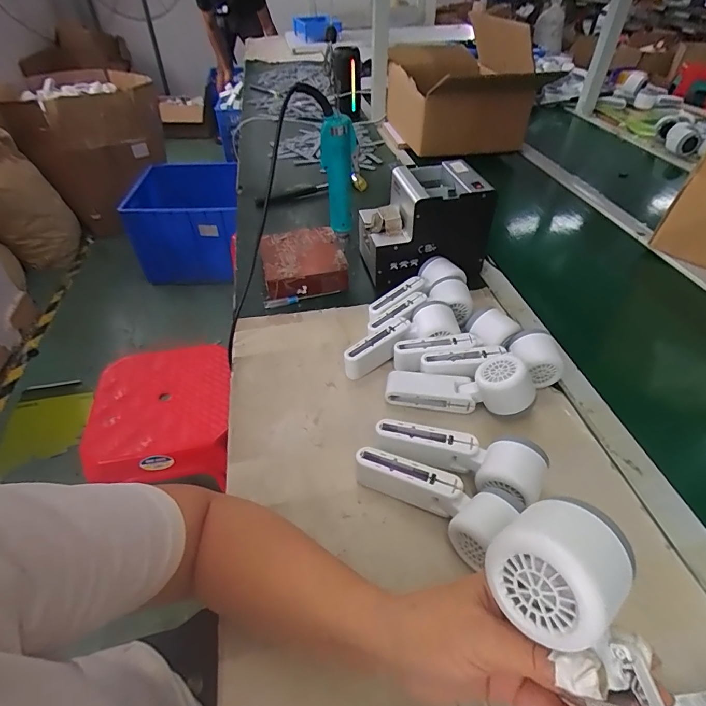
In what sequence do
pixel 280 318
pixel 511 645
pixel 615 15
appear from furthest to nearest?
pixel 615 15
pixel 280 318
pixel 511 645

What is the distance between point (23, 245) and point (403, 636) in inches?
87.02

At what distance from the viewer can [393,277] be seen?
0.663 m

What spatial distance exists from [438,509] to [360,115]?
54.02 inches

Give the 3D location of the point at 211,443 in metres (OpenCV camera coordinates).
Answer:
(-0.270, 0.174, 0.794)

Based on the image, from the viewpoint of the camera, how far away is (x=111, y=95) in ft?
6.562

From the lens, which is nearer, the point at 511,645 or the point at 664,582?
the point at 511,645

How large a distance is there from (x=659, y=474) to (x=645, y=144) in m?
1.158

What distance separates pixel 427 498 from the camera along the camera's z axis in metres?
0.406

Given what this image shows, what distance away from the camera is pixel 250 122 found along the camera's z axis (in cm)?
128.1

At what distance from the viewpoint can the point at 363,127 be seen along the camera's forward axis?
123.2 centimetres

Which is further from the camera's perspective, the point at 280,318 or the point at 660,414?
the point at 660,414

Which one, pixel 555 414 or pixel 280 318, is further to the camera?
pixel 280 318

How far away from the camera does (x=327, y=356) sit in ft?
1.823

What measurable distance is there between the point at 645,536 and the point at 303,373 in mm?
394

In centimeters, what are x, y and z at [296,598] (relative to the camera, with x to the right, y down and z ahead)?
(-3.9, 16.8, 28.5)

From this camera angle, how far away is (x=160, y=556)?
11.17 inches

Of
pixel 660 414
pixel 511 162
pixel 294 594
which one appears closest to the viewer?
pixel 294 594

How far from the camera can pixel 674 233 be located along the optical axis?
71.3 centimetres

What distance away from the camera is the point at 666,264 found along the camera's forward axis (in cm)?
75.6

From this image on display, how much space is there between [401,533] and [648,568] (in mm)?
217

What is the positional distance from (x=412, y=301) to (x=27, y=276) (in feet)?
6.530

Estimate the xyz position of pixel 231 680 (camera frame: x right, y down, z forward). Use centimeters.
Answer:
(-9.1, 24.6, 31.3)
